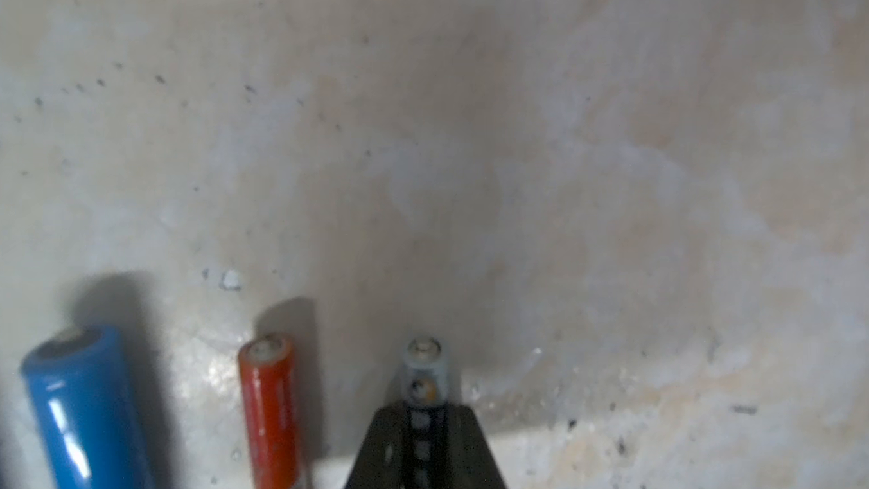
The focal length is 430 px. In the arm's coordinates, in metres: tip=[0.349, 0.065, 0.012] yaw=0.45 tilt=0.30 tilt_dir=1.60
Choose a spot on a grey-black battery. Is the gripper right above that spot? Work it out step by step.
Grey-black battery: pixel (422, 375)
Going straight down, the gripper lands at: (406, 434)
Error right in the image ≈ 0.002 m
Error up in the image ≈ 0.017 m
Image right, in the arm's axes = (cos(yaw), sin(yaw)) = (cos(0.45), sin(0.45)) = (0.900, 0.435)
Image up, in the arm's axes = (-sin(yaw), cos(yaw)) = (-0.435, 0.900)
Move = error right × image right + error up × image up = 0.002 × (0.900, 0.435) + 0.017 × (-0.435, 0.900) = (-0.006, 0.016) m
New position = tip + move = (0.349, 0.065) + (-0.006, 0.016) = (0.343, 0.081) m
Length of the move = √((-0.006)² + 0.016²) = 0.017 m
Lined up (within 0.02 m)? 0.017 < 0.02, so yes
